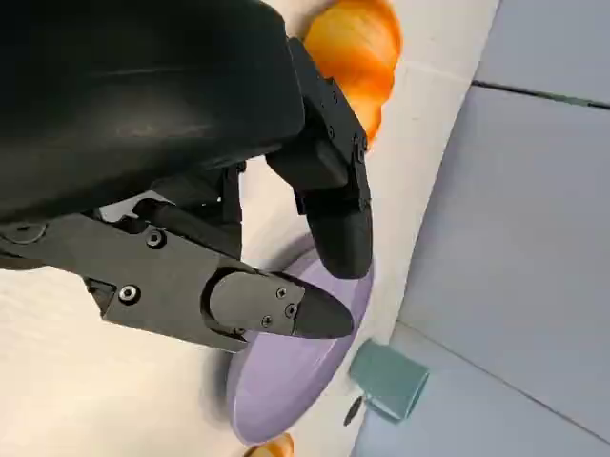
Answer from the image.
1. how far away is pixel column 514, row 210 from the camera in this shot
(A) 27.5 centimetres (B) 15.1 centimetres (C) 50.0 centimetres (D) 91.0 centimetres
(C) 50.0 centimetres
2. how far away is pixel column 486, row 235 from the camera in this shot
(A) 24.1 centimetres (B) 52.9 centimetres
(B) 52.9 centimetres
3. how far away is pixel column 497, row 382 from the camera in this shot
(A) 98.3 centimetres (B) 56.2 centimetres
(B) 56.2 centimetres
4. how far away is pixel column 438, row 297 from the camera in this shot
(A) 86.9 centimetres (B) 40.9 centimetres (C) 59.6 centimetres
(C) 59.6 centimetres
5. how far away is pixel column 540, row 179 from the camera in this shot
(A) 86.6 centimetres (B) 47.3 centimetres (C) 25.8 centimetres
(B) 47.3 centimetres
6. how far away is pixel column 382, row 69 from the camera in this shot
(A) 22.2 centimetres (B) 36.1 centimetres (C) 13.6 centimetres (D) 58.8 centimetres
(A) 22.2 centimetres
